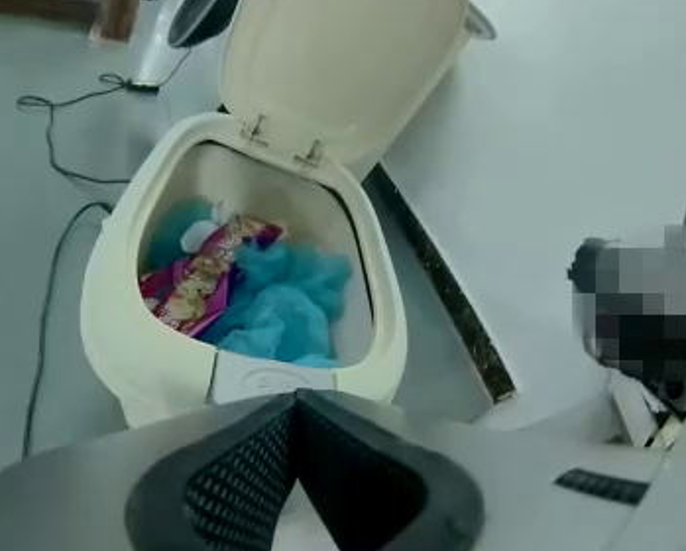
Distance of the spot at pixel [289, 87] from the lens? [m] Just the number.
0.260
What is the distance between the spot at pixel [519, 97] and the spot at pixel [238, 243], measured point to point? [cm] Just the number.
107.8
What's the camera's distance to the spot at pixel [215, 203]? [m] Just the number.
0.341
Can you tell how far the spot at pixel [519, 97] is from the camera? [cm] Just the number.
85.9
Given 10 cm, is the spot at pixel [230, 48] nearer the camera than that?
No.
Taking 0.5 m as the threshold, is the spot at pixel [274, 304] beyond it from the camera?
No.
